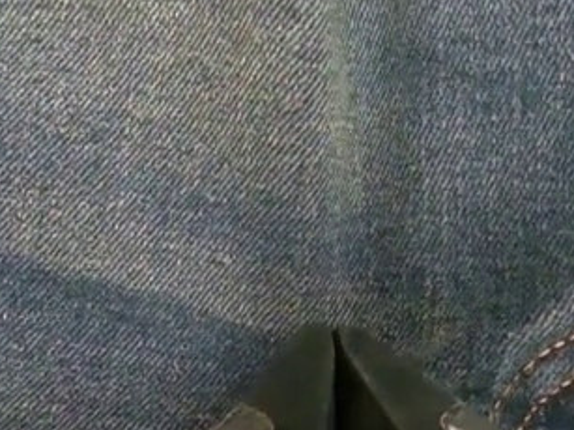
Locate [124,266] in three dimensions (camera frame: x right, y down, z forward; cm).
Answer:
(-2.8, 0.9, 10.4)

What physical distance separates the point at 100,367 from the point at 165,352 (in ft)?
0.037

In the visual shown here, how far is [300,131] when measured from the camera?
11.2 centimetres

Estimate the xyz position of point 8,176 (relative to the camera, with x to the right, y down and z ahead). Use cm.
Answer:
(-4.8, -0.6, 10.3)

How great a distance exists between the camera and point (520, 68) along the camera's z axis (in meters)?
0.118

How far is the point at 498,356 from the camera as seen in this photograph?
0.358 feet

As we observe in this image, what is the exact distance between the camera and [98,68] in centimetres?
10.8

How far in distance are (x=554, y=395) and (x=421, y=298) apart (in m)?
0.029

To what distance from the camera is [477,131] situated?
0.116m

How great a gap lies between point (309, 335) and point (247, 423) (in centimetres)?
3.2

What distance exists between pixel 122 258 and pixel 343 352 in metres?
0.041

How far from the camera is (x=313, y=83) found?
0.371 ft

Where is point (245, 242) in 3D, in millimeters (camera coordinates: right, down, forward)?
(-7, 5, 108)

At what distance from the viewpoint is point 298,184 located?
0.362 feet

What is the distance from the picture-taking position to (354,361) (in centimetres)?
8.8

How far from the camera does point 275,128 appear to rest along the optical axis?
0.111 meters
